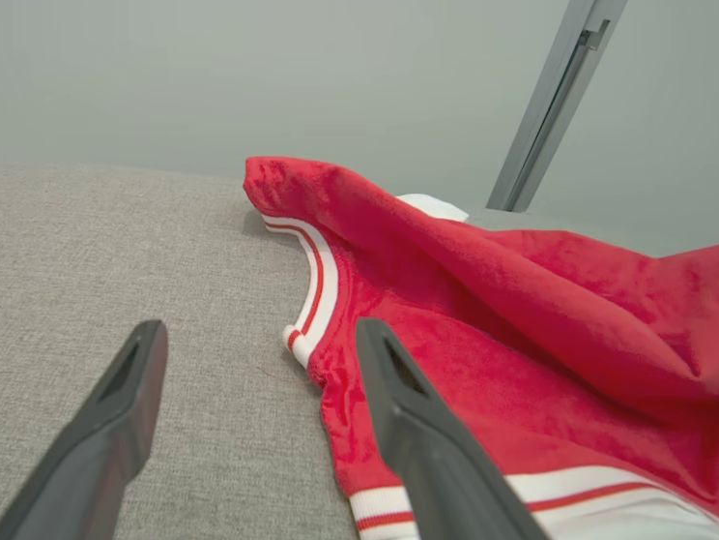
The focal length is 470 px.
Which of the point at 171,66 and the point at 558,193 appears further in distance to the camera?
the point at 558,193

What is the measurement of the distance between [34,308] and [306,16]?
1.687 feet

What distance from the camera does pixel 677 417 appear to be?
216 mm

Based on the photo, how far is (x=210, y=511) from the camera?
0.152 meters

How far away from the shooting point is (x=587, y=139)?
73.0 centimetres

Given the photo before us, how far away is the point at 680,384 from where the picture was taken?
20.4cm

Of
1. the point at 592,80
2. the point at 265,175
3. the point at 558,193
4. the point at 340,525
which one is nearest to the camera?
the point at 340,525

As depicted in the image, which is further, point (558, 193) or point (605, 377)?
point (558, 193)

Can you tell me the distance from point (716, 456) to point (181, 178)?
0.363 metres

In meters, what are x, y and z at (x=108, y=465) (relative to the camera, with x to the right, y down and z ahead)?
(-0.038, 0.030, 0.066)

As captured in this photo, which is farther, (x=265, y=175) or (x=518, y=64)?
(x=518, y=64)

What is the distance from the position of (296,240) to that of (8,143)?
591 millimetres

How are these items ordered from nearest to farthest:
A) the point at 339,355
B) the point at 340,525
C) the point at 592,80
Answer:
the point at 340,525 → the point at 339,355 → the point at 592,80

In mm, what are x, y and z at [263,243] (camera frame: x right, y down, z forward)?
(-61, -17, 301)

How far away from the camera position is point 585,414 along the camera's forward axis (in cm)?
21.8

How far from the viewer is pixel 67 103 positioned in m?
0.610

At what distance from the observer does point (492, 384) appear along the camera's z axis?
226mm

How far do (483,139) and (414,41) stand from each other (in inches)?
6.58

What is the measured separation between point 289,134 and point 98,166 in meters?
0.338

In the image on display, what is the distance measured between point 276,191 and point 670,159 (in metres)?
0.678

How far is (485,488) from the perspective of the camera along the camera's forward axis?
67 millimetres

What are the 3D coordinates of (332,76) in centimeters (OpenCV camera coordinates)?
(-3.6, -25.0, 63.6)

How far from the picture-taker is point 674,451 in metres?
0.208
